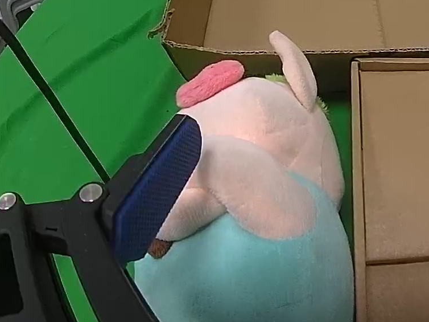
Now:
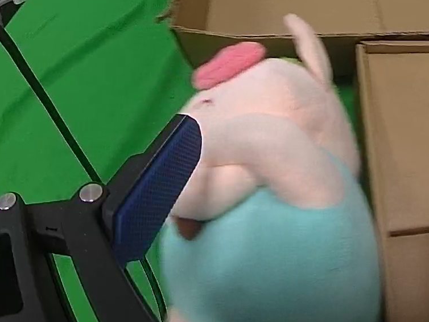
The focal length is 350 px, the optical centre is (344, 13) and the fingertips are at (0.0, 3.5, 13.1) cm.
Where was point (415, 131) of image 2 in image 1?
[411, 153]
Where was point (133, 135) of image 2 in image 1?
[131, 144]
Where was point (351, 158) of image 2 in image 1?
[331, 182]
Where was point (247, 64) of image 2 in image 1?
[226, 83]
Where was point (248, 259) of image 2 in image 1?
[210, 284]
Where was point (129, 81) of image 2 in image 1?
[128, 92]
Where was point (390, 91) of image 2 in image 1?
[382, 111]
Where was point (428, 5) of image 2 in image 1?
out of view
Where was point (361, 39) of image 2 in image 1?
[356, 56]
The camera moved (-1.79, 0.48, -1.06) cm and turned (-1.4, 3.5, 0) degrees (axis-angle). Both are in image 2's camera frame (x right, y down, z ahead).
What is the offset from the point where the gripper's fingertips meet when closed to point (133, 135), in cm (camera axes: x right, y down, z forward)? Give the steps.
In image 1: (131, 144)
Lens distortion: too large to triangulate
Depth ≈ 23.0 cm
Right of the camera ≈ -16.8 cm
Down from the camera ≈ 9.8 cm
From the fingertips = (right, down, depth) - fingertips = (-16.8, 9.8, 23.0) - (0.0, 3.5, 13.1) = (-16.8, 6.3, 9.9) cm
Between the fingers? no
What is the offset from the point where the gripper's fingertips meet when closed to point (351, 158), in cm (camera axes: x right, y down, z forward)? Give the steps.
In image 1: (331, 182)
Lens distortion: large, but it mostly cancels out here
Without the rotation = (331, 182) rotated by (1.4, -3.5, 0) degrees = (310, 172)
Shift in x = 310 - 351 = -41 px
Pixels from centre = 310 - 344 = -34 px
Depth = (focal length · move right - pixels from centre · move ahead) / shift = (350 · (-1.79) - (-34) · (-1.06)) / (-41) = (-626.5 - 36.04) / (-41) = -662.54 / (-41) = 16.2 cm
Right of the camera ≈ 0.3 cm
Down from the camera ≈ 7.1 cm
From the fingertips = (right, down, depth) - fingertips = (0.3, 7.1, 16.2) - (0.0, 3.5, 13.1) = (0.3, 3.6, 3.1) cm
Between the fingers? no
